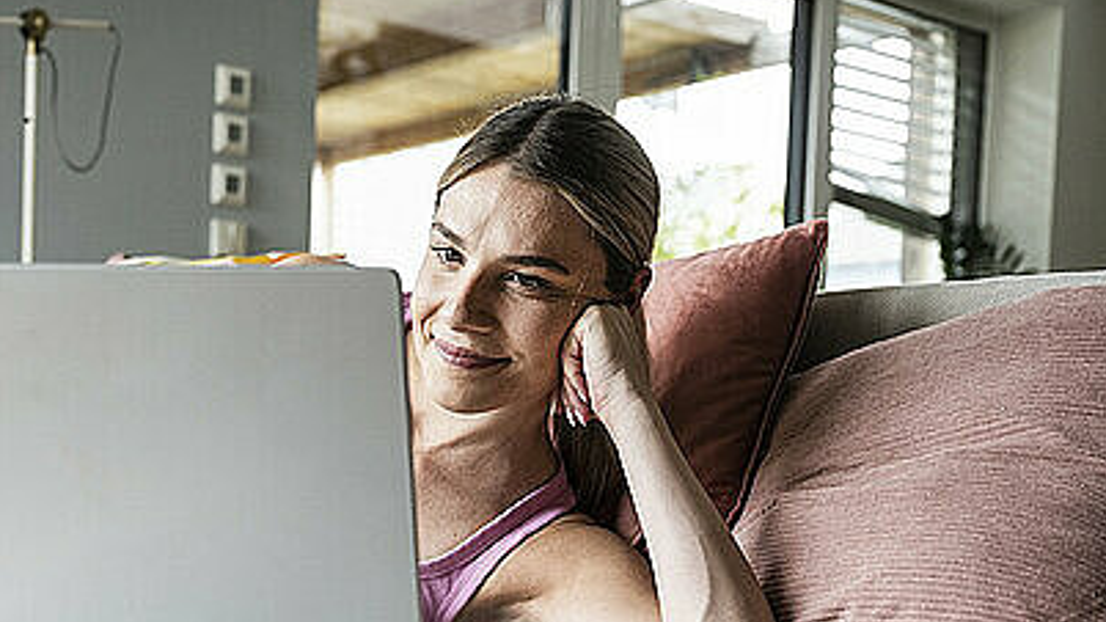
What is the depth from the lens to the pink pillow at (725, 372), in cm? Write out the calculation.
Opposite edges: (827, 221), (723, 518)
Actual size across the line of sight ≈ 26.3 cm
Apparent size = √((827 − 723)² + (518 − 221)²) = 315 px
Focal length ≈ 1710 px
Distance from the camera = focal length × actual size ÷ apparent size = 1710 × 26.3 ÷ 315 = 142.8 cm
